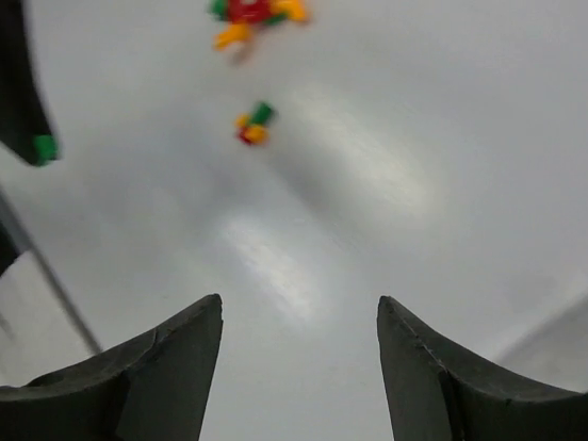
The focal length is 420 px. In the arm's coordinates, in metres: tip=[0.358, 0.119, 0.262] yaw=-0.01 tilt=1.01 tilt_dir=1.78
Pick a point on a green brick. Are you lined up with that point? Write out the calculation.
Green brick: pixel (44, 146)
Going straight down, the gripper lands at: (400, 298)
Gap right in the picture ≈ -0.171 m
Gap up in the picture ≈ 0.089 m
Picture right, in the arm's axes = (cos(yaw), sin(yaw)) = (cos(-0.01), sin(-0.01)) = (1.000, -0.010)
Picture up, in the arm's axes = (-sin(yaw), cos(yaw)) = (0.010, 1.000)
Move = gap right × picture right + gap up × picture up = -0.171 × (1.000, -0.010) + 0.089 × (0.010, 1.000) = (-0.170, 0.091) m
Target = tip + move = (0.358, 0.119) + (-0.170, 0.091) = (0.188, 0.210) m
Distance to move = √((-0.170)² + 0.091²) = 0.193 m
Lined up (within 0.02 m)? 0.193 ≥ 0.02, so no
